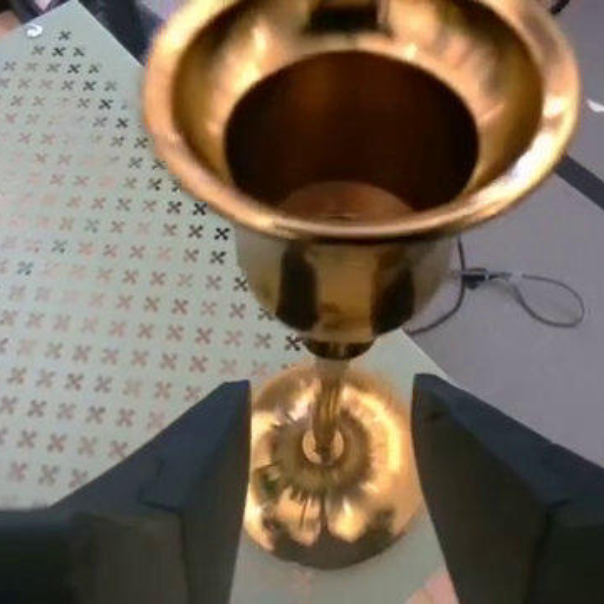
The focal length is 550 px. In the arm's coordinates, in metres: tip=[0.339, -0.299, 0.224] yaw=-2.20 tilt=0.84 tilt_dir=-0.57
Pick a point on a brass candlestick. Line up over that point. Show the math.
Brass candlestick: at (361, 119)
Going straight down, the gripper lands at: (336, 397)
Gap right in the image ≈ 0.006 m
Gap up in the image ≈ 0.040 m
Image right, in the arm's axes = (cos(yaw), sin(yaw)) = (cos(-2.20), sin(-2.20)) = (-0.589, -0.808)
Image up, in the arm's axes = (-sin(yaw), cos(yaw)) = (0.808, -0.589)
Move = gap right × image right + gap up × image up = 0.006 × (-0.589, -0.808) + 0.040 × (0.808, -0.589) = (0.029, -0.028) m
New position = tip + move = (0.339, -0.299) + (0.029, -0.028) = (0.368, -0.327) m
Length of the move = √(0.029² + (-0.028)²) = 0.040 m
Lined up to begin with (within 0.02 m)? 0.040 ≥ 0.02, so no
